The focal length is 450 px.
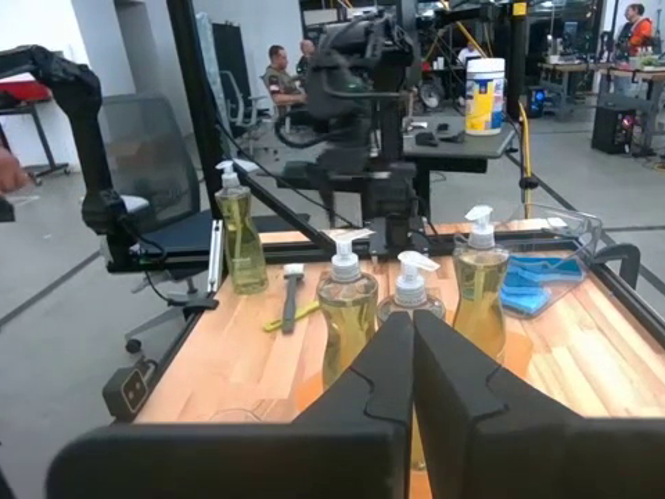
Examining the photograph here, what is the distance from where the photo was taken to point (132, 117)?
2.051 metres

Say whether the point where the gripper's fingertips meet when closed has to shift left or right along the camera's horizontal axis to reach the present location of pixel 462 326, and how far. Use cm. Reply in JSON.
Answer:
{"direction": "right", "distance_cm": 13.4}

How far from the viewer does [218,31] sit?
5773mm

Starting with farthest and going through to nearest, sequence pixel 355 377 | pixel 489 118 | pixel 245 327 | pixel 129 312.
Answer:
pixel 129 312, pixel 489 118, pixel 245 327, pixel 355 377

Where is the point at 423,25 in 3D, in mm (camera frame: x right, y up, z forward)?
(294, 718, 1419)

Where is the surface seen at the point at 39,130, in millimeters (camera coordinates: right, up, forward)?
(-3316, 1349, 5376)

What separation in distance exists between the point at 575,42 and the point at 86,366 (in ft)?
20.543

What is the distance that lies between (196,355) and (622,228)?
3193 mm

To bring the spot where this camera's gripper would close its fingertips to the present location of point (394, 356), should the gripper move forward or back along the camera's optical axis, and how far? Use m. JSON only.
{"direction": "back", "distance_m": 0.030}

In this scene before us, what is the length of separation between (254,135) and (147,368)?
5462mm

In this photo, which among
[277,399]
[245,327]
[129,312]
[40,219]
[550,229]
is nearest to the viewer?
[277,399]

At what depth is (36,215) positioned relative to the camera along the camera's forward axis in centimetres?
439.1

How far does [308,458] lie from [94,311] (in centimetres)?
290.3

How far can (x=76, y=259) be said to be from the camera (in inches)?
129.55

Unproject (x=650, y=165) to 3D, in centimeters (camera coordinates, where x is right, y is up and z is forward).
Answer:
(312.9, 82.6, 413.9)

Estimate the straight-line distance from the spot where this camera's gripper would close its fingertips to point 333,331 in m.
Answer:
0.356

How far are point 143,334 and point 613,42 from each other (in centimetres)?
582.1

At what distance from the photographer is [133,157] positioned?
2.060 meters

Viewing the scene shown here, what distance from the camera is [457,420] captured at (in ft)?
0.224

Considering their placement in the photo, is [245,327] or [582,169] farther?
[582,169]

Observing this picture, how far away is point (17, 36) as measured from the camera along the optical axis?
16.781ft

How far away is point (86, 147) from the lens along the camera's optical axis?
0.932m

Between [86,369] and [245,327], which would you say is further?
[86,369]

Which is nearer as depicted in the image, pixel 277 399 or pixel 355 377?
pixel 355 377

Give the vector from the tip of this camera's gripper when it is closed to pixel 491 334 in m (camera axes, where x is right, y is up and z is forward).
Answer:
(0.166, -0.080, 0.401)

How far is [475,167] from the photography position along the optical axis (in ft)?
3.846

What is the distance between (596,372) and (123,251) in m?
0.934
